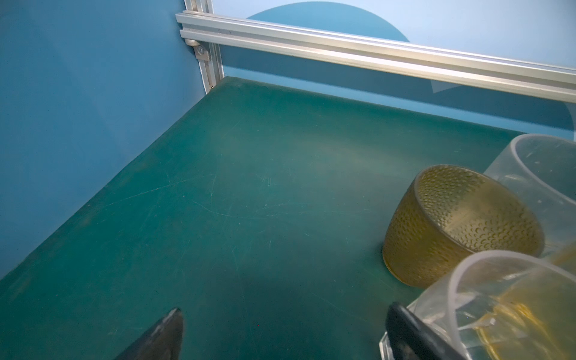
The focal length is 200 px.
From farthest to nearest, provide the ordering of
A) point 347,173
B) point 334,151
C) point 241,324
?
point 334,151, point 347,173, point 241,324

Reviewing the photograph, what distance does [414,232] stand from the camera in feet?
0.442

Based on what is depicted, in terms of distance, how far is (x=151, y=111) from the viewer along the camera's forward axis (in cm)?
30.7

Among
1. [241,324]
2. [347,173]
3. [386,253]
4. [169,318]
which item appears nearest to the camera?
[169,318]

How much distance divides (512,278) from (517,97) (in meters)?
0.354

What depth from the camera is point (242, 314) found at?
0.154 meters

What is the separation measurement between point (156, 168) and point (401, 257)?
269 mm

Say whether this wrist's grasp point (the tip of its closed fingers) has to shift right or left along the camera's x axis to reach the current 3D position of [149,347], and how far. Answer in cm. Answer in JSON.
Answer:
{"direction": "left", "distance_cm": 4.5}

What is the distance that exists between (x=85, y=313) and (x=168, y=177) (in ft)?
0.435

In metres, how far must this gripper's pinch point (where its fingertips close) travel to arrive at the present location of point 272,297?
0.073

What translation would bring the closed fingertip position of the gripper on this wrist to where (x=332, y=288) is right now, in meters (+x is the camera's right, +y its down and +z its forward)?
(0.041, 0.020, 0.075)

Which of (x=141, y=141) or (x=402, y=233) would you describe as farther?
(x=141, y=141)

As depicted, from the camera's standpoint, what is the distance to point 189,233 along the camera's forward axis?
19.2 centimetres

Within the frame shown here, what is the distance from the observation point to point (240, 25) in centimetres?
28.8

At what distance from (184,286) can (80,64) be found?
10.16 inches

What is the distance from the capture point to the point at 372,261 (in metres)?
0.186

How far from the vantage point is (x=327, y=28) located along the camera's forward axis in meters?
0.306

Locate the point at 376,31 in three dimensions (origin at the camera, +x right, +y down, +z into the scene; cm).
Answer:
(13.7, -23.0, 29.9)

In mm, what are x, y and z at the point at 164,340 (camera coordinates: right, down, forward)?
(-45, 50, 76)

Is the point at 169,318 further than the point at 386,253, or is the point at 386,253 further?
the point at 386,253

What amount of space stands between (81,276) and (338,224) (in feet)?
0.747

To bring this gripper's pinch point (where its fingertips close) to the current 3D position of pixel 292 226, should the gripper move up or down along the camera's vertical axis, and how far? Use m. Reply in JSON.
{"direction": "up", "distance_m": 0.023}

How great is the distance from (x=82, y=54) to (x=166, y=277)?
0.827 ft

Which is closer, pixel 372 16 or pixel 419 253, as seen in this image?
pixel 419 253

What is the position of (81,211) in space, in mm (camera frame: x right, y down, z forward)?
(-202, 12, 201)

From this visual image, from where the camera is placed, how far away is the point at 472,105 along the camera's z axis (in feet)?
1.059

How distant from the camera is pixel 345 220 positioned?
0.210m
